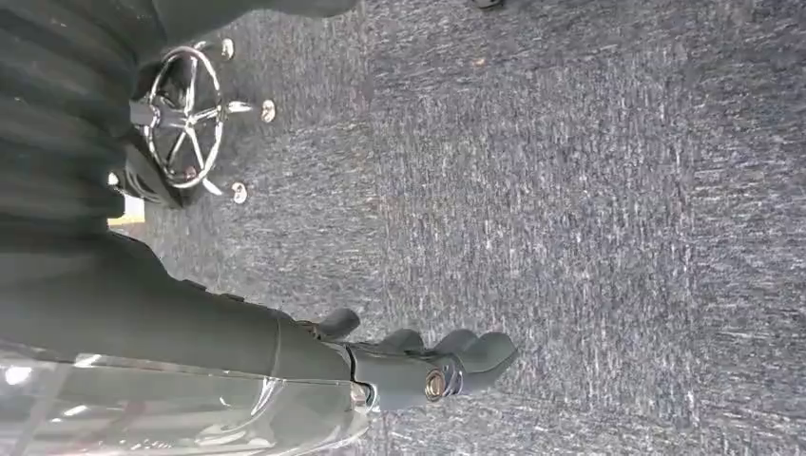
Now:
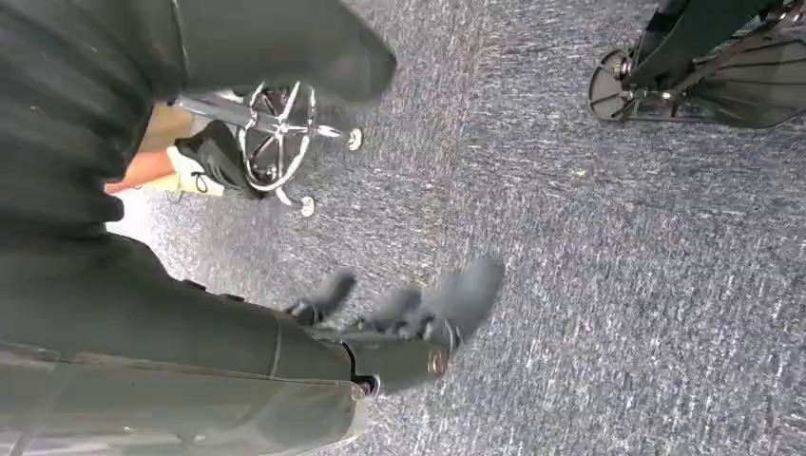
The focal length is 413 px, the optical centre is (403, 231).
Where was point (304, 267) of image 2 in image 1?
[254, 252]
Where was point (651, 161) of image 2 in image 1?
[534, 30]
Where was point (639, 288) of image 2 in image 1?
[557, 139]
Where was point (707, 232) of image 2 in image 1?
[594, 70]
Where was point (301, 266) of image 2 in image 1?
[250, 253]
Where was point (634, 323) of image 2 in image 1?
[562, 170]
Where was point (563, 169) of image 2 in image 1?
[465, 64]
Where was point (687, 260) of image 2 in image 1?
[587, 100]
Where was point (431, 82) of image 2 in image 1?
[324, 31]
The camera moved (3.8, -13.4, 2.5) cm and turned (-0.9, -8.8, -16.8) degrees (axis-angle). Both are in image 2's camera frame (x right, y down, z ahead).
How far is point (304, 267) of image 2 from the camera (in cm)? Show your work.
Same point in image 1: (254, 252)
Lens distortion: small
Without the rotation = (254, 252) rotated by (0.9, 8.8, 16.8) degrees = (323, 212)
Disparity in y = 212 - 267 = -55 px
Pixels from centre = 212 - 231 = -19 px
Depth = (focal length * move down - pixels from centre * move ahead) / disparity = (413 * (-13.4) - (-19) * 2.5) / (-55) = (-5534.2 - (-47.5)) / (-55) = -5486.7 / (-55) = 99.8 cm
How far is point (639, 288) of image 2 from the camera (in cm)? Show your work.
Same point in image 1: (557, 139)
Lens distortion: small
Without the rotation = (557, 139) rotated by (0.9, 8.8, 16.8) degrees = (657, 187)
Disparity in y = 187 - 288 = -101 px
Pixels from centre = 187 - 231 = -44 px
Depth = (focal length * move down - pixels from centre * move ahead) / disparity = (413 * (-13.4) - (-44) * 2.5) / (-101) = (-5534.2 - (-110)) / (-101) = -5424.2 / (-101) = 53.7 cm
